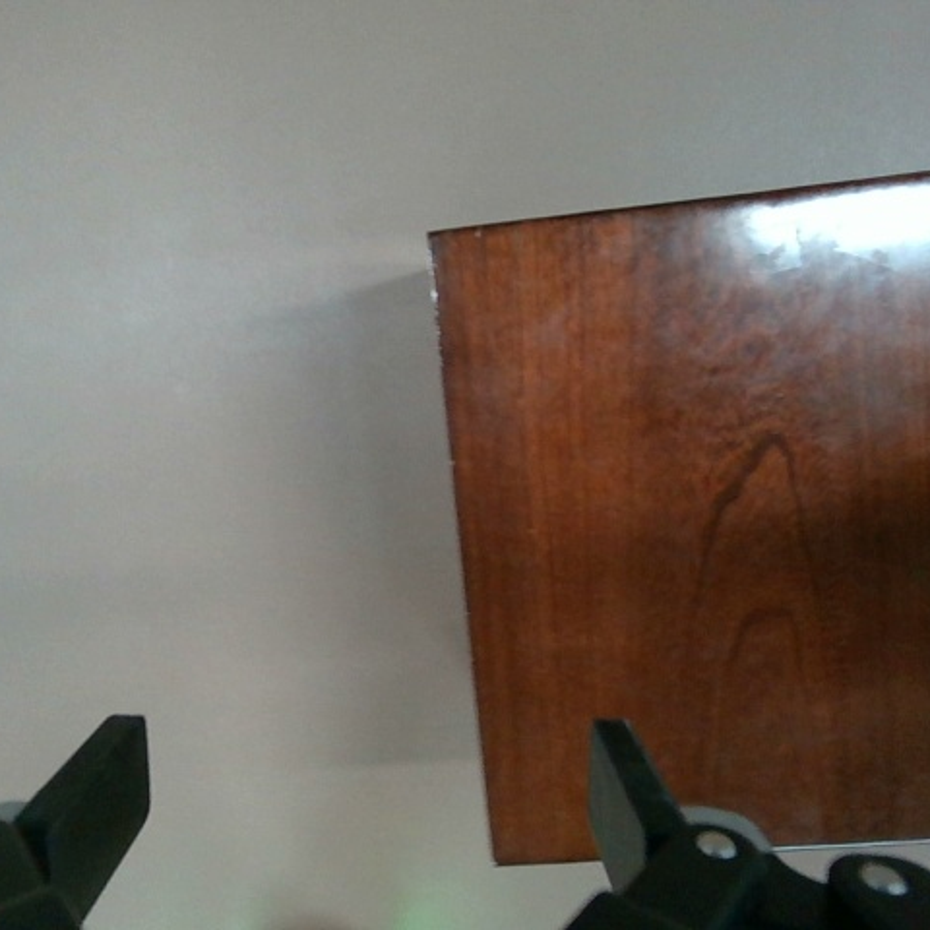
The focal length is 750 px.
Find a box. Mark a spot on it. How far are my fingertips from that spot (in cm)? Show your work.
Where the fingertips would meet: at (367, 757), depth: about 16.4 cm
Box: at (719, 504), depth: about 37.2 cm
Ahead = object depth - fingertip depth = 37.2 - 16.4 = 20.8 cm
Right of the fingertips: about 16.2 cm
Down from the fingertips: about -4.7 cm
Straight-line distance = sqrt(ahead^2 + right^2 + down^2) = sqrt(20.8^2 + 16.2^2 + (-4.7)^2) = 26.8 cm
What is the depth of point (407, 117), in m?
0.548
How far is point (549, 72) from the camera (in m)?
0.535
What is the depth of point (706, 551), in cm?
37.7
